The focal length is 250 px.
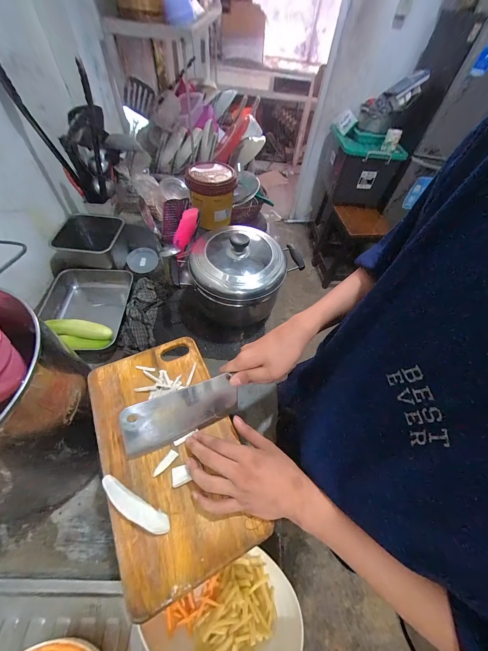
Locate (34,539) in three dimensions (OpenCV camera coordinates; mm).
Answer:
(-344, 350, 405)

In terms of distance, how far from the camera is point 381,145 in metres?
1.460

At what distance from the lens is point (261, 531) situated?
30.6cm

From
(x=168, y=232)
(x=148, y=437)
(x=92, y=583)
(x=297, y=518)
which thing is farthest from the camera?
(x=168, y=232)

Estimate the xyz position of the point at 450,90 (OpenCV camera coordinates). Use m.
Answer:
(1.001, -1.141, 1.197)

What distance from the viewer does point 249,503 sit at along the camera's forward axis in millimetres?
297

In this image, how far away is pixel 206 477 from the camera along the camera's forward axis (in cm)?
30.0

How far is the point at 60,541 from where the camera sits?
405mm

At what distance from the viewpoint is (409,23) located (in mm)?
1501

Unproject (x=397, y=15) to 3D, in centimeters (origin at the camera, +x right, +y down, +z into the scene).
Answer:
(90.9, -183.7, 146.6)

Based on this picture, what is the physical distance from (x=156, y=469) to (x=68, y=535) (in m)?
0.248

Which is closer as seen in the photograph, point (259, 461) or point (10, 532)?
point (259, 461)

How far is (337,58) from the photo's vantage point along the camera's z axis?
5.006ft

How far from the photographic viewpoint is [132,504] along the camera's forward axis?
0.301 meters

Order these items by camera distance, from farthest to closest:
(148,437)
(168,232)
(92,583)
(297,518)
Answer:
(168,232)
(92,583)
(148,437)
(297,518)

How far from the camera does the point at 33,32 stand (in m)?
0.617

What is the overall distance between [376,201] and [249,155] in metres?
1.023

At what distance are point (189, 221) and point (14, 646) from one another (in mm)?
748

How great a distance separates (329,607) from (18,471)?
4.145ft

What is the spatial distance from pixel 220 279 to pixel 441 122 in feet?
5.451

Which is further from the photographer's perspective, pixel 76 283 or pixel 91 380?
pixel 76 283

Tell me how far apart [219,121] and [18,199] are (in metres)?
1.242
